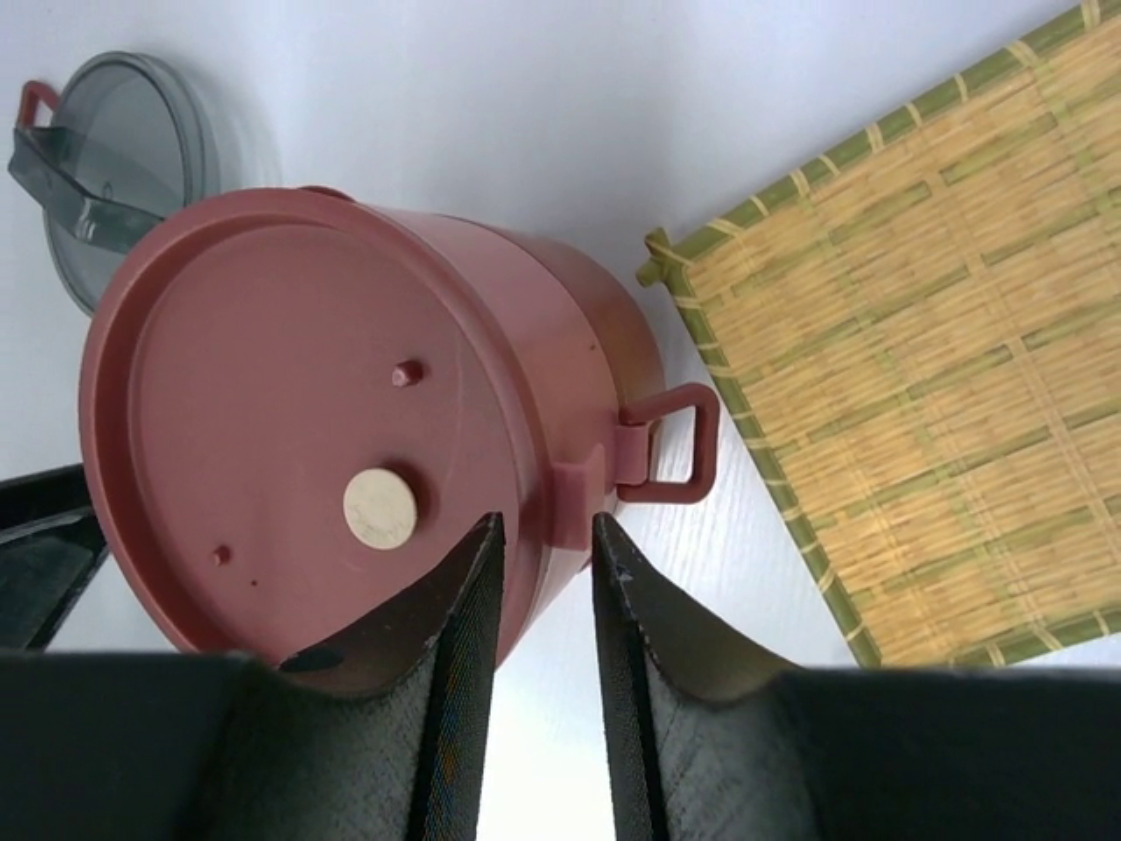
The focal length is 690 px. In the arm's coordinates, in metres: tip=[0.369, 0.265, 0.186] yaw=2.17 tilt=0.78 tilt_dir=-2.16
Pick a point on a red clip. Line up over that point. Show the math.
Red clip: pixel (573, 503)
Spot straight below the gripper: (547, 516)
Gap right in the picture ≈ 0.004 m
Gap up in the picture ≈ 0.003 m
Picture right, in the arm's axes = (cos(yaw), sin(yaw)) = (cos(2.17), sin(2.17)) = (-0.564, 0.826)
Picture up, in the arm's axes = (-sin(yaw), cos(yaw)) = (-0.826, -0.564)
Move = gap right × picture right + gap up × picture up = 0.004 × (-0.564, 0.826) + 0.003 × (-0.826, -0.564) = (-0.005, 0.002) m
New position = tip + move = (0.369, 0.265) + (-0.005, 0.002) = (0.364, 0.267) m
Distance to move = √((-0.005)² + 0.002²) = 0.005 m
Already lined up (within 0.02 m)? 0.005 < 0.02, so yes
